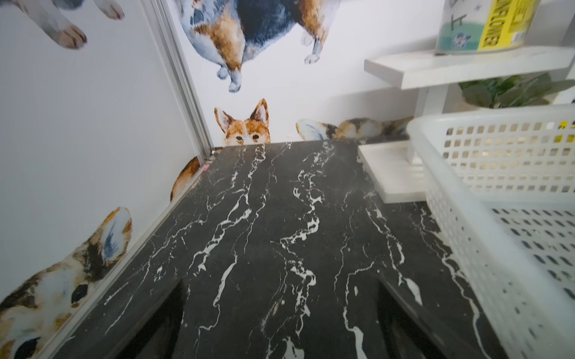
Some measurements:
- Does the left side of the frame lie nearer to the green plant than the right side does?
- no
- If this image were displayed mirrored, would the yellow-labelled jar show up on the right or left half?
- left
